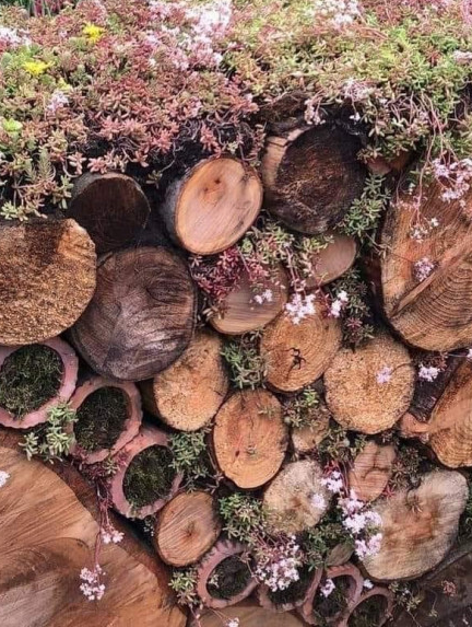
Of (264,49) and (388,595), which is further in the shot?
(388,595)

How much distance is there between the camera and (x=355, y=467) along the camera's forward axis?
7.28ft

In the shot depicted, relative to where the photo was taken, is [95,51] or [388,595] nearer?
[95,51]

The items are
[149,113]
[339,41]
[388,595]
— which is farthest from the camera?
[388,595]

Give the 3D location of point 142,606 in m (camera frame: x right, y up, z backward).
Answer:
(-0.22, -0.70, -2.01)

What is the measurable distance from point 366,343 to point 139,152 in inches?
31.9

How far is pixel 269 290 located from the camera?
1.80 meters

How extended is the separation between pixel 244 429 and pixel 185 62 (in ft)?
2.75

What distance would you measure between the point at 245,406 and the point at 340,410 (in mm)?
282

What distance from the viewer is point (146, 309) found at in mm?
1666

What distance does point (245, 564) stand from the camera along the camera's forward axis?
2.15 m

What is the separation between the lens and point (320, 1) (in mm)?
1987

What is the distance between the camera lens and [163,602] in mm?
2044

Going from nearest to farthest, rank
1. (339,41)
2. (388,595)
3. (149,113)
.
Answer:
(149,113) < (339,41) < (388,595)

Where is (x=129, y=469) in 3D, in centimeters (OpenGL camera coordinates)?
(-24, -35, -190)

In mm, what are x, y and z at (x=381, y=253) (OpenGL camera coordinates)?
(325, 135, -1937)

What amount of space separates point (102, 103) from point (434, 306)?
95 cm

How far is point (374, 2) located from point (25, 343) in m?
1.23

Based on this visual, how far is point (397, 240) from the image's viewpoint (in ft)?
6.39

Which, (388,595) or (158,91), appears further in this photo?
(388,595)

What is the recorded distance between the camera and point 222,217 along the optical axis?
65.8 inches

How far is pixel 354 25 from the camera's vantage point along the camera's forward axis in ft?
6.25

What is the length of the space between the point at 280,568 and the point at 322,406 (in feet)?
1.36
